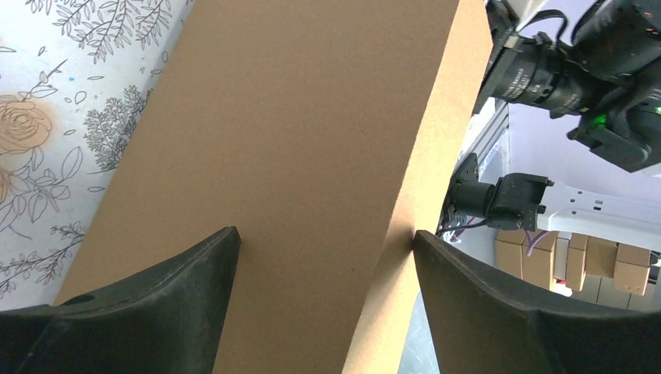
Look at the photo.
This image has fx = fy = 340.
lateral offset of the paper box at (295,143) from the gripper fingers?
Left: 1.4cm.
How much reach is still needed along the approach axis to get level with the paper box at (295,143)?
A. 2.7cm
B. 4.6cm
A
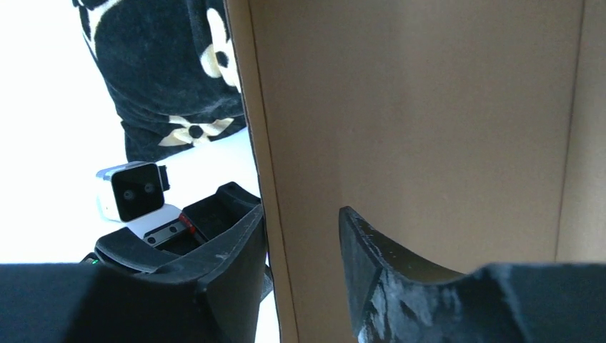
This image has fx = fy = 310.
lateral offset of the box at (426,101) from the gripper fingers?
A. left: 6.8cm
B. right: 6.8cm
B
How much reach is still needed along the approach axis to get level with the box at (426,101)?
A. 6.0cm
B. 3.9cm
A
